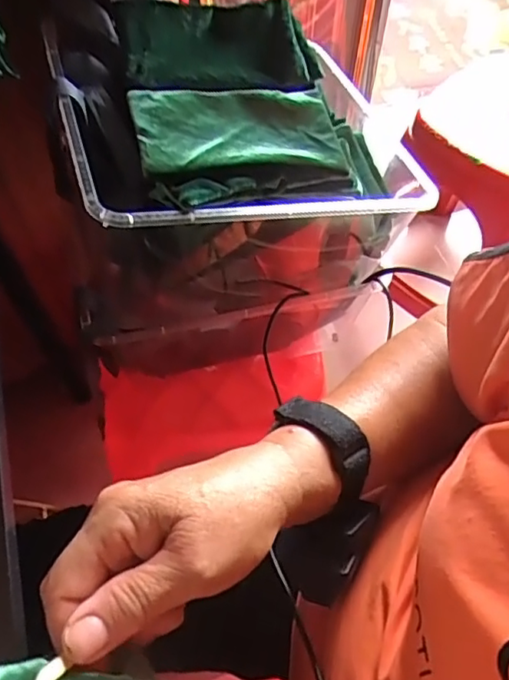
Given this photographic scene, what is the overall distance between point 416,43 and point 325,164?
1.405m

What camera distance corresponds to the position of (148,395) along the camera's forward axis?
0.644 metres

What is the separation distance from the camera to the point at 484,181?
0.888m

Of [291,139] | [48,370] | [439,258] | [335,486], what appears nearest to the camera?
[335,486]

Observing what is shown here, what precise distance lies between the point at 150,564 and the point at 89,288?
1.180ft

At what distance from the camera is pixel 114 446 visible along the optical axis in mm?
678

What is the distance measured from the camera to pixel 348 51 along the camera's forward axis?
1124mm

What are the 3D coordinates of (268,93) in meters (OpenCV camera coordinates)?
(0.011, -0.202, 0.489)

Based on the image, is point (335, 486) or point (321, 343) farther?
point (321, 343)

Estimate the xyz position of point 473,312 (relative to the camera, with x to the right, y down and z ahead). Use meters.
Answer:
(0.121, -0.015, 0.327)

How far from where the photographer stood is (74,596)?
23.5 cm

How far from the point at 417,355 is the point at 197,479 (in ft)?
0.558

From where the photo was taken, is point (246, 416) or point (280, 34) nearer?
point (280, 34)

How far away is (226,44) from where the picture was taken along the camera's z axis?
1.757 ft

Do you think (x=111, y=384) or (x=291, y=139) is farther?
(x=111, y=384)

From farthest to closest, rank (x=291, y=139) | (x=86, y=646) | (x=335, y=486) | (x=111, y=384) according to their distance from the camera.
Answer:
(x=111, y=384) → (x=291, y=139) → (x=335, y=486) → (x=86, y=646)

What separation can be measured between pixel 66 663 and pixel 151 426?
0.440m

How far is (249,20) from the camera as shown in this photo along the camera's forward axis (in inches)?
21.52

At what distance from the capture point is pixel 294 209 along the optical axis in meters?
0.449

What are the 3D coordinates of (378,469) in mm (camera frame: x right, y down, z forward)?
(70, 74, 334)

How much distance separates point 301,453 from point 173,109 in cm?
30.0

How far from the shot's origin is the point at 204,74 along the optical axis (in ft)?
1.714

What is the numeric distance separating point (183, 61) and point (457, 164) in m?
0.516
